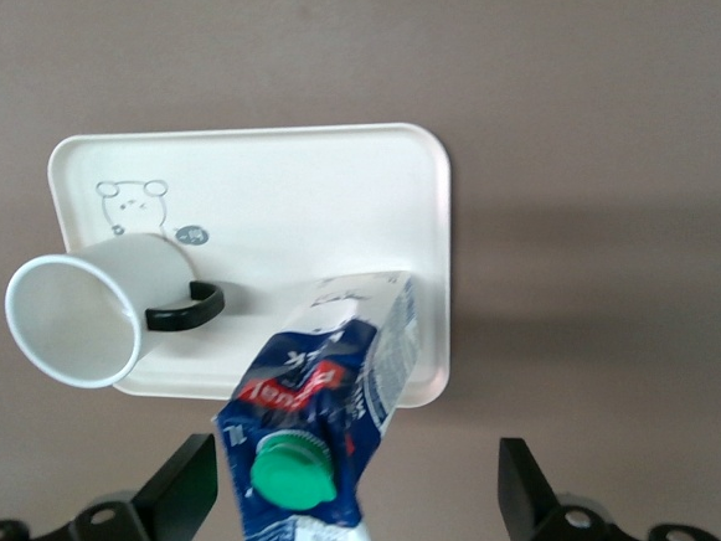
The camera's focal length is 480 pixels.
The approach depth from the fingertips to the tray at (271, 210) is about 209 mm.
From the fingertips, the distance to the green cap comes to 40 mm.
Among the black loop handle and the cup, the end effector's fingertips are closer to the black loop handle.
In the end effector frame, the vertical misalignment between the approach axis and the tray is 85 mm up.
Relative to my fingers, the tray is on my left.
